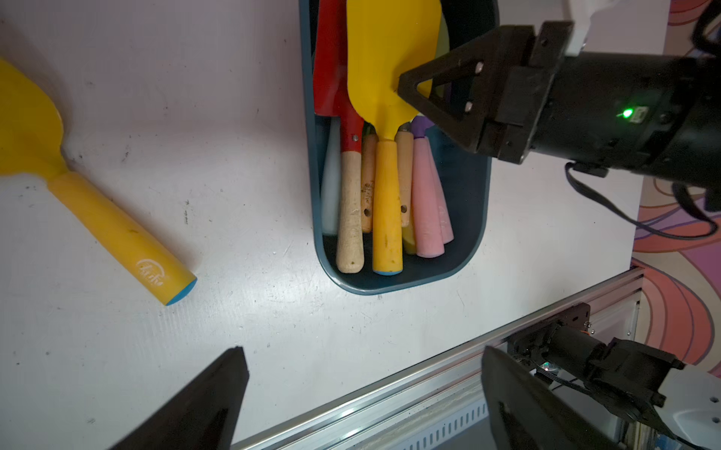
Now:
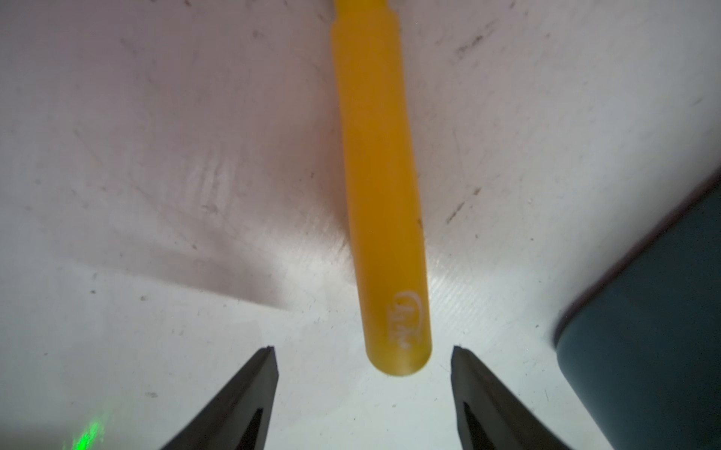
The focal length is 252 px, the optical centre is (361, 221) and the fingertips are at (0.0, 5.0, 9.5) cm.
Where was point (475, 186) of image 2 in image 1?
[184, 201]
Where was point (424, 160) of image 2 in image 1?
[146, 205]
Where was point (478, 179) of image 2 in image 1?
[182, 197]
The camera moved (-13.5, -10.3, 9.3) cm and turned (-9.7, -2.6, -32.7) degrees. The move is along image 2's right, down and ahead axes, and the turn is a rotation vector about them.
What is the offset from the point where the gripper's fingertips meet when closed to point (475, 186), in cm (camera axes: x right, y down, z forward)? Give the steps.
Match in image 1: (184, 201)
Lens distortion: small
With the camera's turn undone = (184, 201) rotated by (9.7, 2.6, 32.7) degrees = (242, 67)
Parallax in x = 242 - 475 = -233 px
Pixels from centre = 242 - 361 = -119 px
Depth = (focal length * move right - pixels from centre * move ahead) / parallax = (252 * (-13.5) - (-119) * 9.3) / (-233) = (-3402 - (-1106.7)) / (-233) = -2295.3 / (-233) = 9.9 cm
Right of the camera = (x - centre x) * depth / focal length = (475 - 361) * 9.9 / 252 = 4.5 cm
Down from the camera = (y - centre y) * depth / focal length = (186 - 221) * 9.9 / 252 = -1.4 cm
Offset = (right, down, depth) - fingertips = (4.5, -1.4, 9.9) - (0.0, 5.0, 9.5) = (4.5, -6.4, 0.4) cm
Would closing now pinch that exact spot? no
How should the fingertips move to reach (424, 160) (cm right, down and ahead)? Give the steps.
Match in image 1: (146, 205)
Lens distortion: small
With the camera's turn undone = (146, 205) rotated by (9.7, 2.6, 32.7) degrees = (207, 49)
Parallax in x = 207 - 424 = -217 px
Pixels from centre = 207 - 361 = -154 px
Depth = (focal length * move right - pixels from centre * move ahead) / parallax = (252 * (-13.5) - (-154) * 9.3) / (-217) = (-3402 - (-1432.2)) / (-217) = -1969.8 / (-217) = 9.1 cm
Right of the camera: about 2.3 cm
Down from the camera: about -2.0 cm
Offset = (right, down, depth) - fingertips = (2.3, -2.0, 9.1) - (0.0, 5.0, 9.5) = (2.3, -7.0, -0.4) cm
Would closing now pinch that exact spot? no
